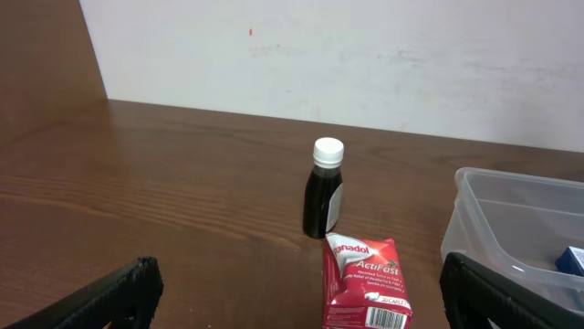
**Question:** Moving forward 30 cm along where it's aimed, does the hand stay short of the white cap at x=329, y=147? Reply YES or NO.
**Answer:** NO

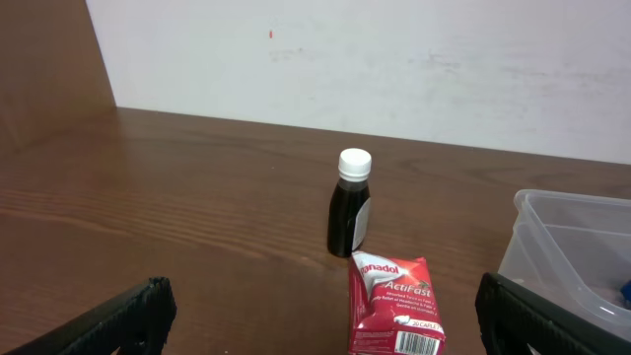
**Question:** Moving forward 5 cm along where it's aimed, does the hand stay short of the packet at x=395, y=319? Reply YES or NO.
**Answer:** YES

